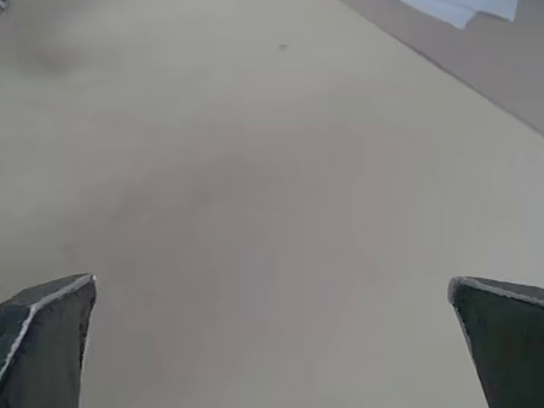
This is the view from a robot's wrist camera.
- What's the distance to the point at (118,140) from the camera position?
A) 1.7 inches
B) 9.8 inches
C) 5.4 inches
D) 3.0 inches
- B
- What is the depth value of the point at (66,331)?
A) 1.7 inches
B) 3.3 inches
- B
- What is the direct line distance between the point at (163,142) and the point at (487,10)?
A) 1.1 inches
B) 4.2 inches
C) 2.1 inches
D) 8.4 inches
- D
- Please give distance of the point at (118,140) from the point at (459,303).
A) 4.0 inches
B) 7.2 inches
- B
